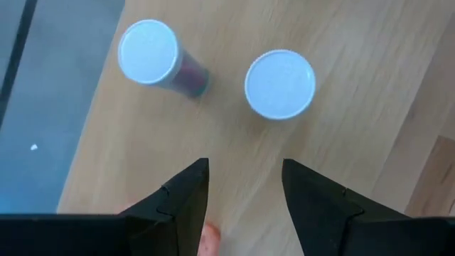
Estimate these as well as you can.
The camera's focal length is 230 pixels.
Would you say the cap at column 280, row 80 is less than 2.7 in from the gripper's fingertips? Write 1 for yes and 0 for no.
1

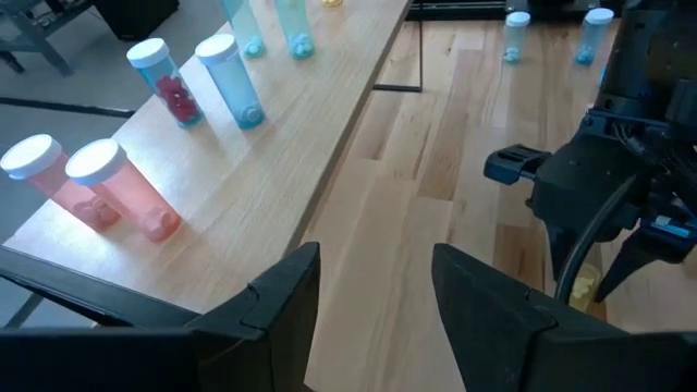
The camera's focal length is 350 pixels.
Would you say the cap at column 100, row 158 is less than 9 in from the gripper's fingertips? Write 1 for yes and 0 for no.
1

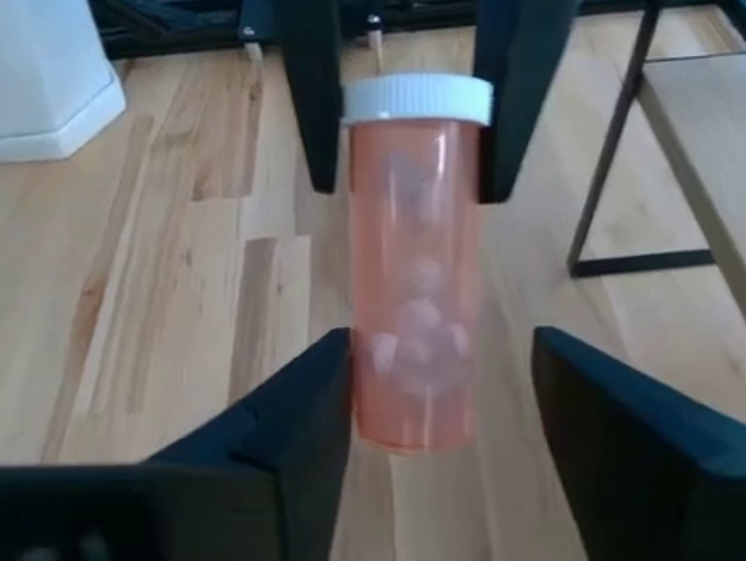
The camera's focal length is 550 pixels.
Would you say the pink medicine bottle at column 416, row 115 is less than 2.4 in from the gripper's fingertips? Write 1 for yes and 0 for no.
1

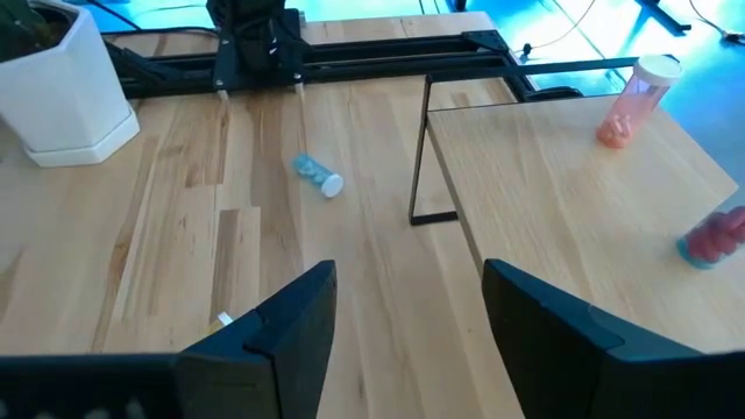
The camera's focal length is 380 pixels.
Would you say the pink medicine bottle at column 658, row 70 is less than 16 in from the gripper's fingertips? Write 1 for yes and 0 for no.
1

